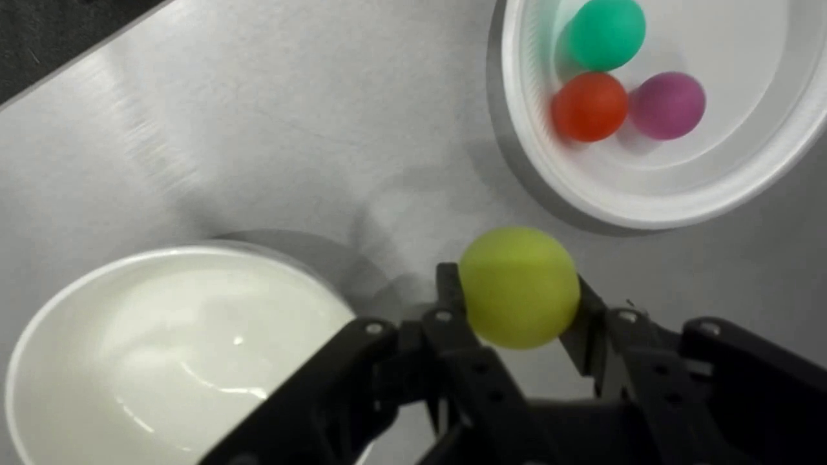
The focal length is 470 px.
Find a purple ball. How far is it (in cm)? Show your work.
Location: (669, 105)
Edge pixels: (667, 72), (667, 140)
Size in pixels = 140 - 72 = 68 px
True size ≈ 3.8 cm
Depth = focal length * true size / size in pixels = 470 * 3.8 / 68 = 26.3 cm
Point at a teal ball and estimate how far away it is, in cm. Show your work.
Location: (607, 33)
Edge pixels: (561, 36), (645, 36)
Size in pixels = 645 - 561 = 84 px
True size ≈ 4.3 cm
Depth = focal length * true size / size in pixels = 470 * 4.3 / 84 = 24.1 cm
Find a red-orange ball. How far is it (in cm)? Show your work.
Location: (591, 106)
Edge pixels: (550, 107), (628, 107)
Size in pixels = 628 - 550 = 78 px
True size ≈ 4.2 cm
Depth = focal length * true size / size in pixels = 470 * 4.2 / 78 = 25.3 cm
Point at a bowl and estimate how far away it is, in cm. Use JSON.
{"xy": [175, 362], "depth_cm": 29.0}
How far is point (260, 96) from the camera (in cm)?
26.6
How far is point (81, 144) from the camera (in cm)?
25.8
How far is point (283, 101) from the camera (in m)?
0.269
